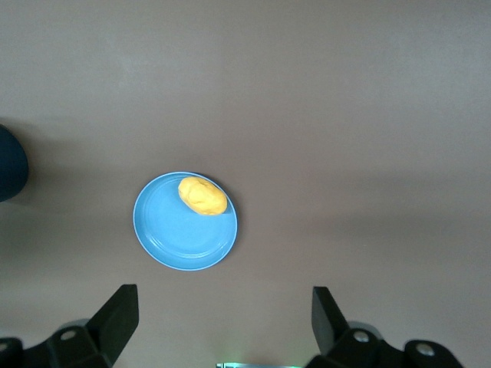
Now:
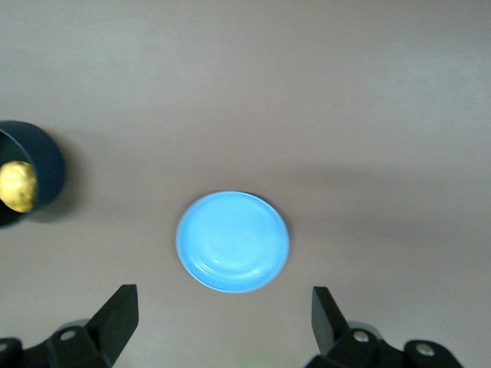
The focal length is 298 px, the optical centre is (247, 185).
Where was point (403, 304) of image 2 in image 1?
[362, 277]
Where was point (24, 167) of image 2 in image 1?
out of view
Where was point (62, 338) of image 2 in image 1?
on the gripper
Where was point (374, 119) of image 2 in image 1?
[309, 93]
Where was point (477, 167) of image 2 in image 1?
[419, 134]
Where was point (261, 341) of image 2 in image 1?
[226, 320]
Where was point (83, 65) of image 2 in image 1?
[33, 63]
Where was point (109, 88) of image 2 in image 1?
[58, 83]
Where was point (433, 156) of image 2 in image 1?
[373, 126]
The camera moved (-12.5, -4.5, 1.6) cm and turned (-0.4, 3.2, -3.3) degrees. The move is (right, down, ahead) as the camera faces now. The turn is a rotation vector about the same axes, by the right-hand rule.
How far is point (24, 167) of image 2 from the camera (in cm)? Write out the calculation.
In image 1: out of view, so can't triangulate
Depth by eye ≈ 49.1 cm
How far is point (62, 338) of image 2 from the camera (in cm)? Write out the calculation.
In image 1: it moves with the camera, so can't triangulate
Depth by eye ≈ 10.2 cm
